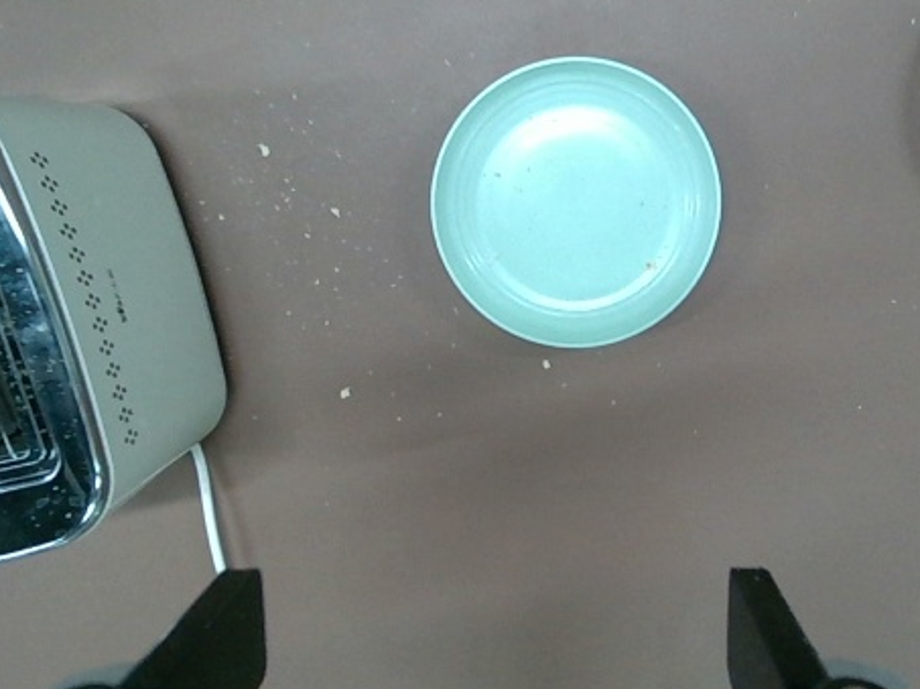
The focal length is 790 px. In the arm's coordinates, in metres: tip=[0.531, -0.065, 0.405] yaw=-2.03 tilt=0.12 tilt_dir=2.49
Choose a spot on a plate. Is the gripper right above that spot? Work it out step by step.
Plate: pixel (575, 196)
Where the gripper would land: (546, 260)
Error right in the image ≈ 0.022 m
Error up in the image ≈ 0.046 m
Image right, in the arm's axes = (cos(yaw), sin(yaw)) = (cos(-2.03), sin(-2.03)) = (-0.443, -0.896)
Image up, in the arm's axes = (-sin(yaw), cos(yaw)) = (0.896, -0.443)
Move = error right × image right + error up × image up = 0.022 × (-0.443, -0.896) + 0.046 × (0.896, -0.443) = (0.031, -0.040) m
Goal = tip + move = (0.531, -0.065) + (0.031, -0.040) = (0.562, -0.105) m
Distance to move = √(0.031² + (-0.040)²) = 0.051 m
Lined up (within 0.02 m)? 0.051 ≥ 0.02, so no
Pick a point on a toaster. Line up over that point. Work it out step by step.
Toaster: pixel (57, 360)
Where the gripper would land: (546, 260)
Error right in the image ≈ -0.245 m
Error up in the image ≈ -0.016 m
Image right, in the arm's axes = (cos(yaw), sin(yaw)) = (cos(-2.03), sin(-2.03)) = (-0.443, -0.896)
Image up, in the arm's axes = (-sin(yaw), cos(yaw)) = (0.896, -0.443)
Move = error right × image right + error up × image up = -0.245 × (-0.443, -0.896) + (-0.016) × (0.896, -0.443) = (0.094, 0.227) m
Goal = tip + move = (0.531, -0.065) + (0.094, 0.227) = (0.625, 0.162) m
Distance to move = √(0.094² + 0.227²) = 0.246 m
Lined up before the move (within 0.02 m)? 0.246 ≥ 0.02, so no
